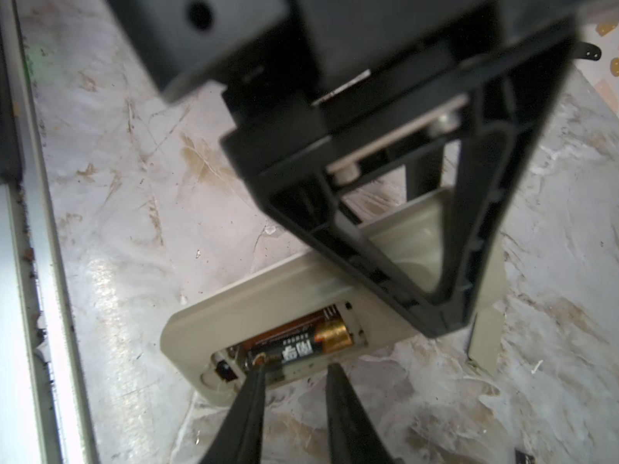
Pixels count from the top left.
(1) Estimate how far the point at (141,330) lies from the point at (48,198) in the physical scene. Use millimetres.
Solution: 108 mm
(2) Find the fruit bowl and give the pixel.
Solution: not visible
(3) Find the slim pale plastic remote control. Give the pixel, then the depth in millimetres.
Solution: (252,317), 95 mm
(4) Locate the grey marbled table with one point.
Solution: (123,201)
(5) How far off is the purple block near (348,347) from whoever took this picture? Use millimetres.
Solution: not in the image
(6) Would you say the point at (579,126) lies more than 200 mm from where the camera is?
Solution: yes
